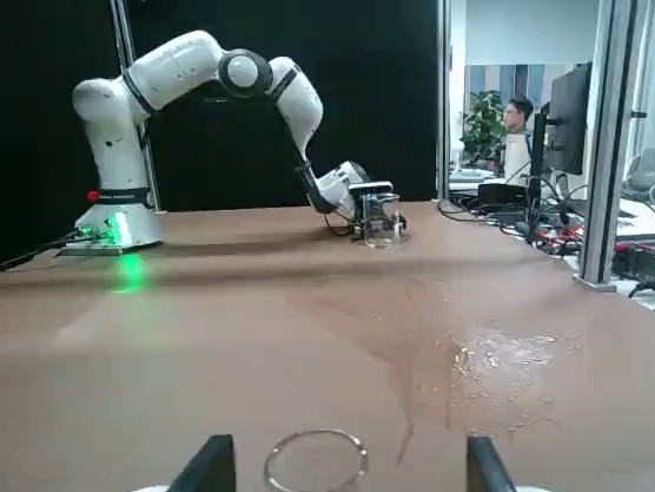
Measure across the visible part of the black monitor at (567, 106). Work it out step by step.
True span ≈ 31.7 cm
Edges: (562, 171), (570, 71)
Apparent span = √((570 − 562)² + (171 − 71)²) = 100 px
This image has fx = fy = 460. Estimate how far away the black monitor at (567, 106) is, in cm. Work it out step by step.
Depth = focal length × true span / apparent span = 460 × 31.7 / 100 = 145.8 cm
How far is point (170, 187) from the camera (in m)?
1.777
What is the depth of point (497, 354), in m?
0.543
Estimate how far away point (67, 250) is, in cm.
109.2
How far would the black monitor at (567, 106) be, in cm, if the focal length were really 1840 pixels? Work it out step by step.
Depth = focal length × true span / apparent span = 1840 × 31.7 / 100 = 583.3 cm
